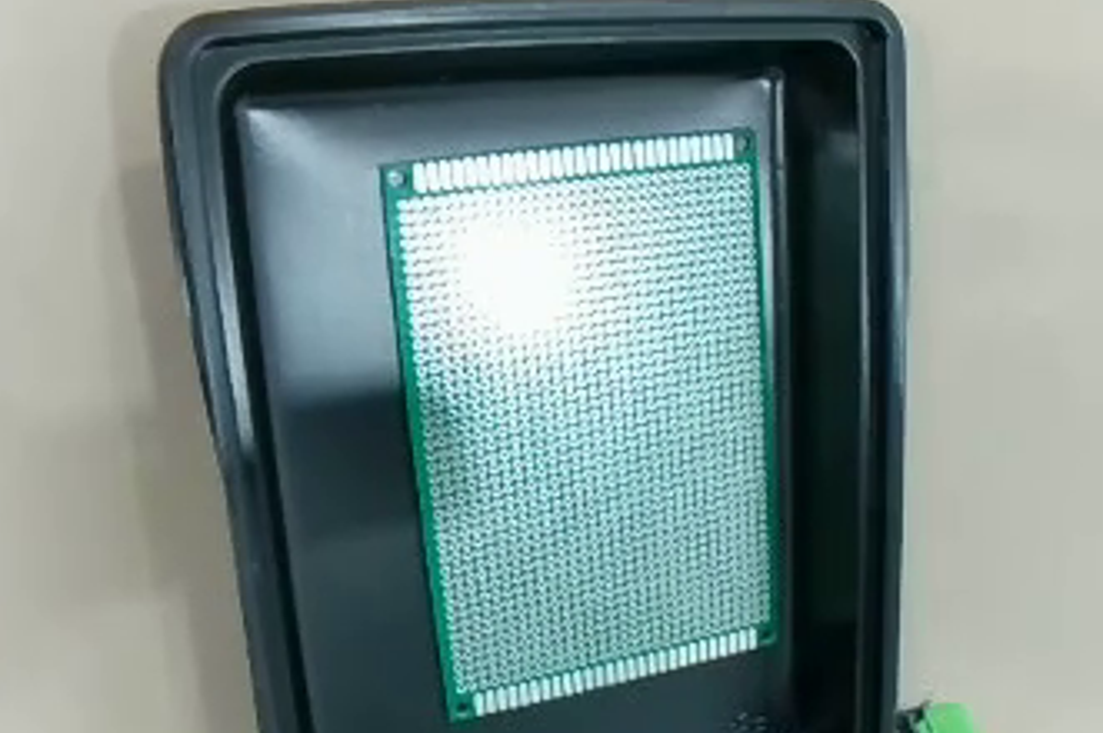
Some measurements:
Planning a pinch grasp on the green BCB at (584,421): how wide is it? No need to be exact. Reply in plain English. Around 0.08 m, I'd say.
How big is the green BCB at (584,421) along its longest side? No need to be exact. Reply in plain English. About 0.12 m, I think.
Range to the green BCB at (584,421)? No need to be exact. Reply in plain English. 0.25 m or so.
